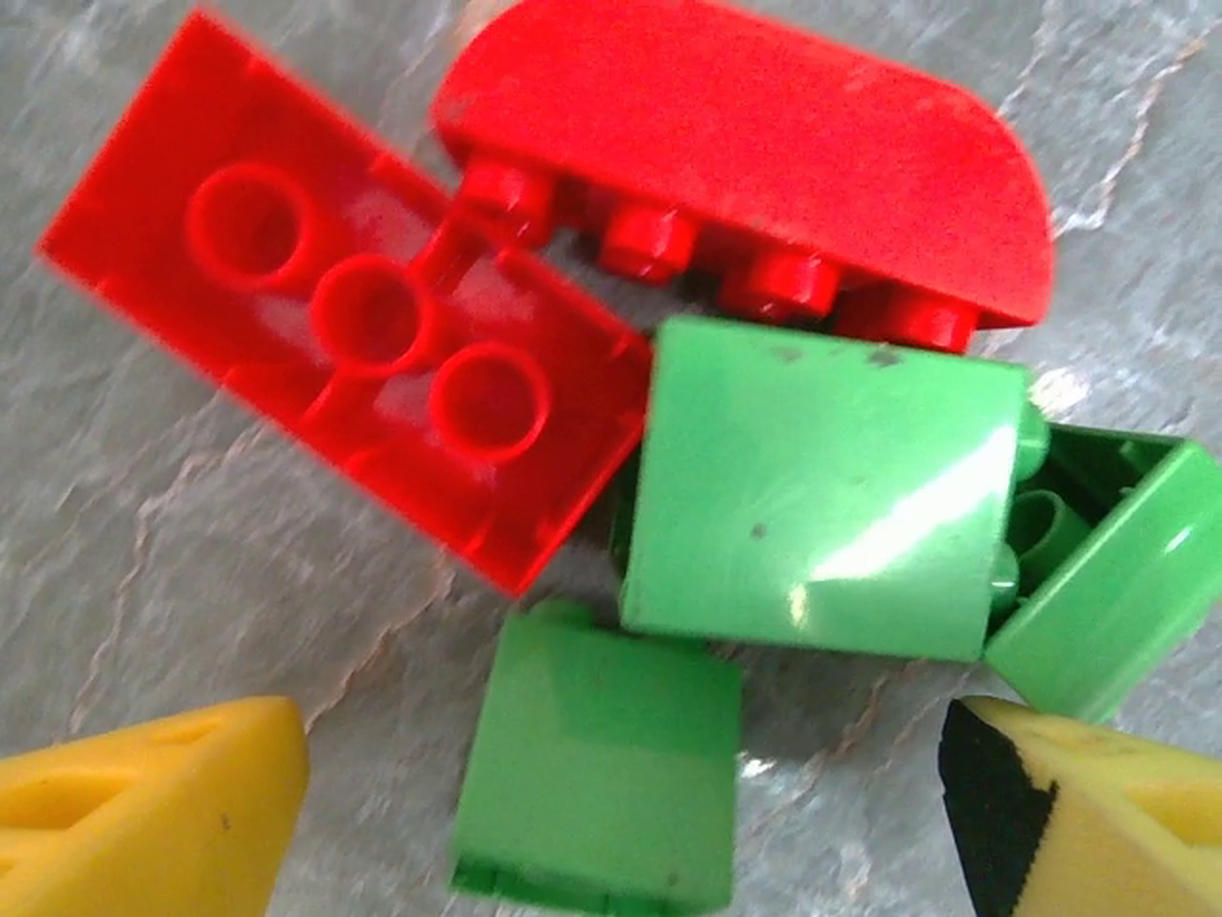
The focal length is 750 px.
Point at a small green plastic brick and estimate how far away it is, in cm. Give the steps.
Location: (596, 807)
Edges: (476, 741), (734, 784)
Size in the image = √((734 - 476)² + (784 - 741)²) = 262 px
Actual size ≈ 3.1 cm
Depth = focal length × actual size / size in the image = 750 × 3.1 / 262 = 8.9 cm
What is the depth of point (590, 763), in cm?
8.7
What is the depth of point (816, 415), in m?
0.074
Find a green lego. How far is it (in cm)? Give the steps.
Location: (829, 476)
Edges: (642, 471), (1005, 520)
Size in the image = √((1005 - 642)² + (520 - 471)²) = 366 px
Actual size ≈ 3.7 cm
Depth = focal length × actual size / size in the image = 750 × 3.7 / 366 = 7.6 cm
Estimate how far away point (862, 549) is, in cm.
7.5
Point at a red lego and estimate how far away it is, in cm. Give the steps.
Location: (239, 218)
Edges: (274, 419), (441, 191)
Size in the image = √((441 - 274)² + (419 - 191)²) = 283 px
Actual size ≈ 3.1 cm
Depth = focal length × actual size / size in the image = 750 × 3.1 / 283 = 8.2 cm
